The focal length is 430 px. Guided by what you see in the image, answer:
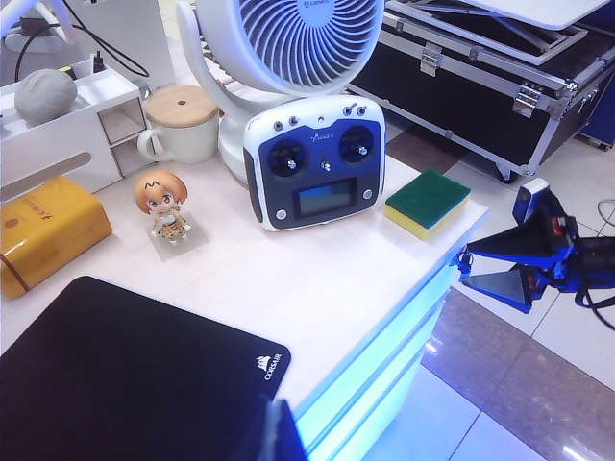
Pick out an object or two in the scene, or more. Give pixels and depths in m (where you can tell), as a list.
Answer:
- black mouse mat (125, 375): 0.432 m
- blue-lit drawer (377, 382)
- cleaning sponge (428, 200): 0.581 m

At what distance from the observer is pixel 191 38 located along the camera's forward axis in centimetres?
52.5

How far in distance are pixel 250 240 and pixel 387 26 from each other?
1.611 metres

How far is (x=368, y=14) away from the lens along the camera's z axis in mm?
506

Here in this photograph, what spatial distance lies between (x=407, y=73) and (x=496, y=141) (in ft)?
1.592

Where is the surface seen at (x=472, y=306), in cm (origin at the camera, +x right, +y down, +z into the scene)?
(50.9, 24.4, 142.2)

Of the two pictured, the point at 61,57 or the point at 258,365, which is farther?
the point at 61,57

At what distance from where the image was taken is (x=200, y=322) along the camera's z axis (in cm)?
47.5

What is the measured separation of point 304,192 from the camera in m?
0.533

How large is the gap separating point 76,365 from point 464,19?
1.800 m

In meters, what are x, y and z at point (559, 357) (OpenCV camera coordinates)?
(0.729, 0.377, 1.311)

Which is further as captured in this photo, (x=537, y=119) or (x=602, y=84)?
(x=602, y=84)

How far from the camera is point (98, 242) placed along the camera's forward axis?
1.828 feet

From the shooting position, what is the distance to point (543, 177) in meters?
1.919

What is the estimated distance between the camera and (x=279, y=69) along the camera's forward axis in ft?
1.586

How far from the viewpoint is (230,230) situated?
57.5 centimetres

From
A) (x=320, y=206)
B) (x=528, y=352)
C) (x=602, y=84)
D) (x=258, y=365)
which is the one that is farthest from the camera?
(x=602, y=84)

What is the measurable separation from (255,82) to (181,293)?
0.256m
